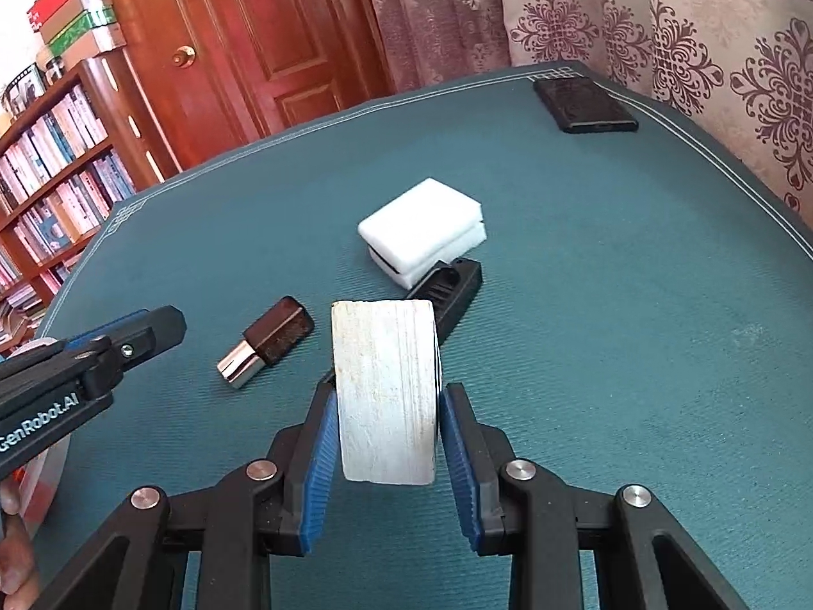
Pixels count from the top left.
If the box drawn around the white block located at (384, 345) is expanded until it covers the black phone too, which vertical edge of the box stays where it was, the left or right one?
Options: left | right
left

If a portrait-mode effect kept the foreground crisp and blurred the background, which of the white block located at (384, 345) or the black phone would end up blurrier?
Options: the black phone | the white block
the black phone

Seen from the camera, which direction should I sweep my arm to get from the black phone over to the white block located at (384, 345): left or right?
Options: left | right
left

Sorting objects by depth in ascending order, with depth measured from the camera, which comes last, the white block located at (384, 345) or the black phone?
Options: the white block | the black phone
the black phone

